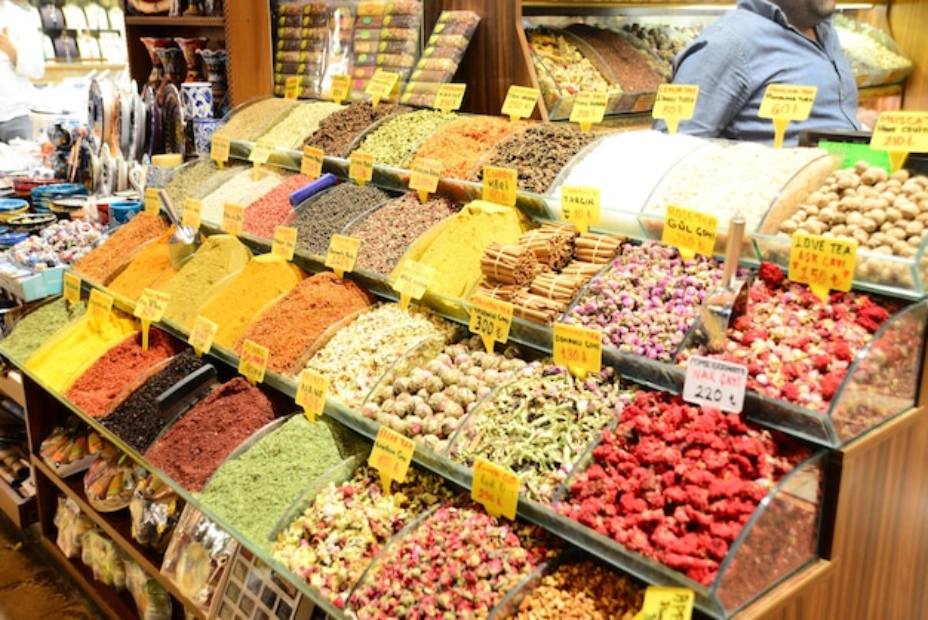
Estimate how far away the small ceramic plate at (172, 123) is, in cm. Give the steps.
Edges: (171, 84), (173, 153)
Actual size ≈ 32.9 cm
Apparent size = sqrt((173 - 171)^2 + (153 - 84)^2) = 69 px
Focal length ≈ 860 px
Depth = focal length * actual size / apparent size = 860 * 32.9 / 69 = 410.1 cm
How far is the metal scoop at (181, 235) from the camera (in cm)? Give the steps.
Edges: (164, 190), (179, 267)
Actual size ≈ 28.3 cm
Apparent size = sqrt((179 - 164)^2 + (267 - 190)^2) = 78 px
Depth = focal length * actual size / apparent size = 860 * 28.3 / 78 = 312.0 cm
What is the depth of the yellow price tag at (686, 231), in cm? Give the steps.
Edges: (662, 231), (717, 231)
Actual size ≈ 11.4 cm
Apparent size = 717 - 662 = 55 px
Depth = focal length * actual size / apparent size = 860 * 11.4 / 55 = 178.3 cm
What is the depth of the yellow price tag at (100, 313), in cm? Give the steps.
Edges: (103, 291), (94, 331)
Actual size ≈ 14.3 cm
Apparent size = sqrt((103 - 94)^2 + (331 - 291)^2) = 41 px
Depth = focal length * actual size / apparent size = 860 * 14.3 / 41 = 300.0 cm
